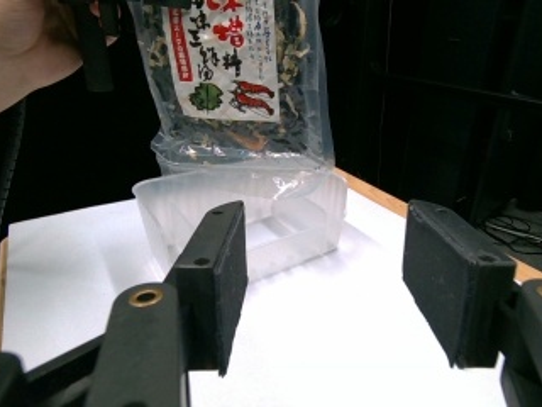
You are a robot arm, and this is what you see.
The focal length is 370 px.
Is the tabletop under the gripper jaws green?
No, the tabletop is white.
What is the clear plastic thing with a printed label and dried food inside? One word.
Bag
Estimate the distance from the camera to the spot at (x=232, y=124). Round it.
14 inches
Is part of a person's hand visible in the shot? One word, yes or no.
Yes
